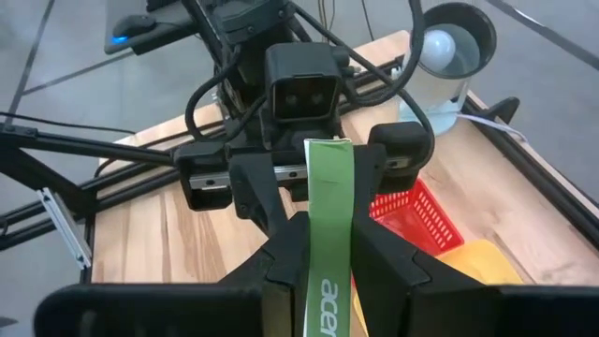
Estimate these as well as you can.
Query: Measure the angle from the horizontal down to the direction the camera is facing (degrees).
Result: 55
